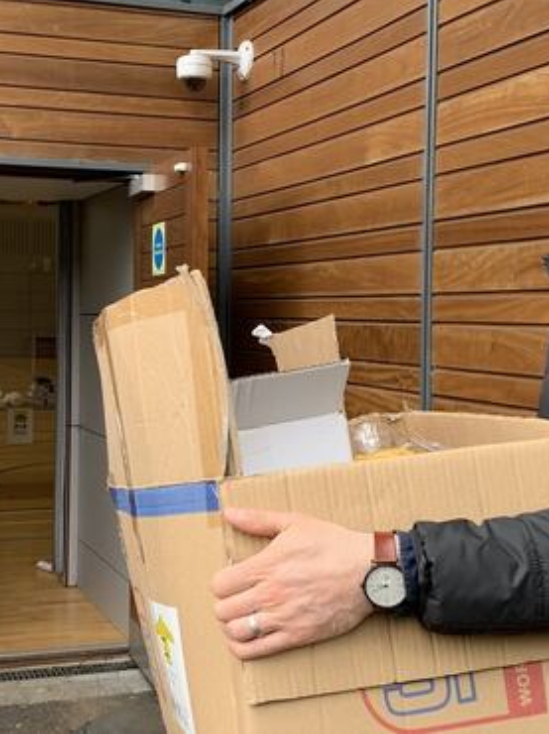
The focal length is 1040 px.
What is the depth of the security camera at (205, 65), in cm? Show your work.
Endpoints: (174, 72), (255, 59)
True span ≈ 32.7 cm
Apparent span = sqrt((255 - 174)^2 + (72 - 59)^2) = 82 px
Distance = focal length * true span / apparent span = 1040 * 32.7 / 82 = 414.7 cm
